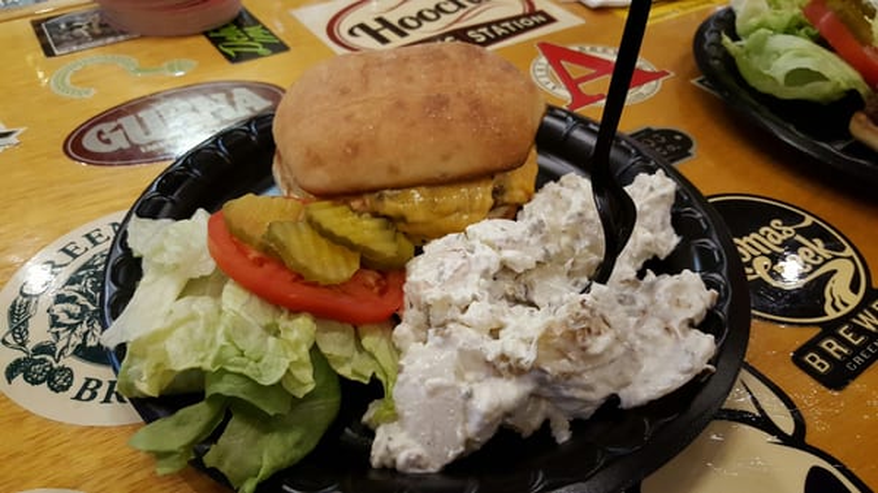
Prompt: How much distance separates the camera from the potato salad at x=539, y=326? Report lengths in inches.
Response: 12.9 in

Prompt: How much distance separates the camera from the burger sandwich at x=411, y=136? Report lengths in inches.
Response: 15.4 in

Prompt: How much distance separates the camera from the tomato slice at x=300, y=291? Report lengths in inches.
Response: 14.0 in

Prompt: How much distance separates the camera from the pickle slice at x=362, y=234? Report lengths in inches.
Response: 14.6 in

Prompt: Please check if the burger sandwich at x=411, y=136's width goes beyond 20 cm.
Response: No

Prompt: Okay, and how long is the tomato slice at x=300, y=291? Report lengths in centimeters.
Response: 7.1 cm

